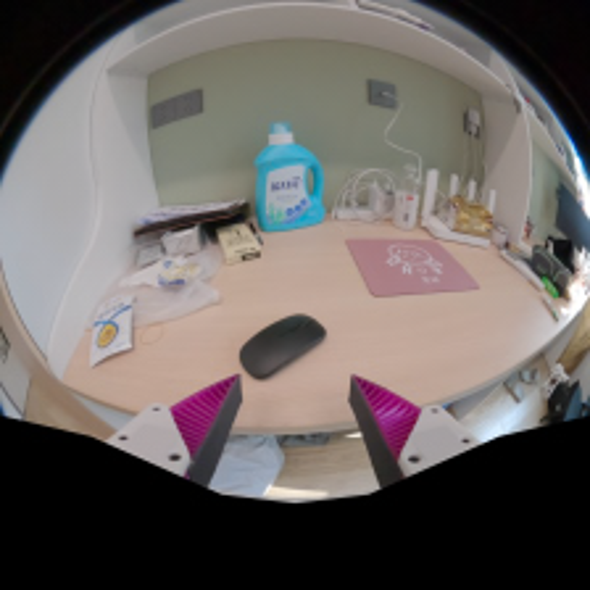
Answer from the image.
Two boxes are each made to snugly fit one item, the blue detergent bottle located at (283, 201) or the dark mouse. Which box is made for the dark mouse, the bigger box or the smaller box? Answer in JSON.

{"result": "the smaller box"}

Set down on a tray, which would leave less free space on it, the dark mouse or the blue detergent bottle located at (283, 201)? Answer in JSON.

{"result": "the blue detergent bottle"}

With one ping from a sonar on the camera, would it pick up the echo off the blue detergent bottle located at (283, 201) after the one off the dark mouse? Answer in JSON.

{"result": "yes"}

